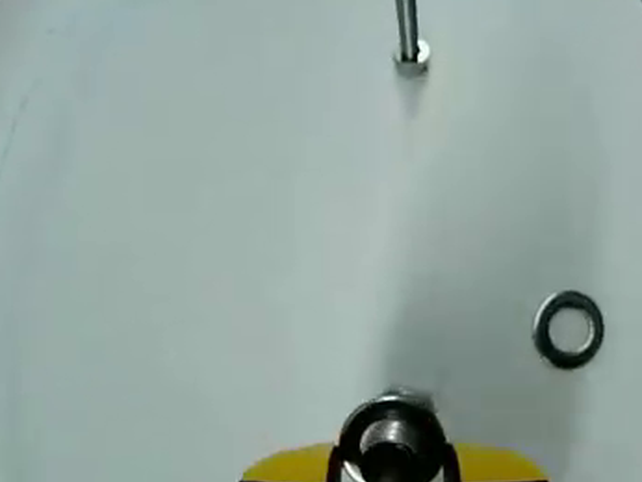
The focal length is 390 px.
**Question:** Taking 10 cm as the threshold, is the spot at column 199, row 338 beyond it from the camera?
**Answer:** Yes

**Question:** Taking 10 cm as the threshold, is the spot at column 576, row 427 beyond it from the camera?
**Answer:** Yes

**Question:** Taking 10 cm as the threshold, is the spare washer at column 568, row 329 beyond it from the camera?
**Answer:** Yes

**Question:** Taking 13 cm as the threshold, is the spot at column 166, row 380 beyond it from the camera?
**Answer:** Yes

